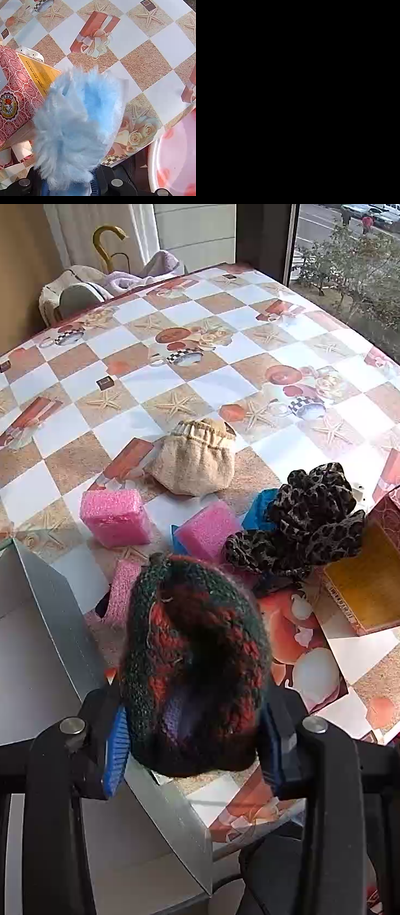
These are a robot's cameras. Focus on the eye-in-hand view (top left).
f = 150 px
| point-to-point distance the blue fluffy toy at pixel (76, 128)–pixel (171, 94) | 7.6 in |
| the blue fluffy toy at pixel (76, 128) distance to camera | 3.1 in |
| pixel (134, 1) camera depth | 9.2 in |
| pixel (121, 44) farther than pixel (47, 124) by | 6.3 in |
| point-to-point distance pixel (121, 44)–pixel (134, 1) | 3.8 in |
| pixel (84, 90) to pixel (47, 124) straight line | 1.2 in |
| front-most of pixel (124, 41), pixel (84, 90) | Pixel (84, 90) |
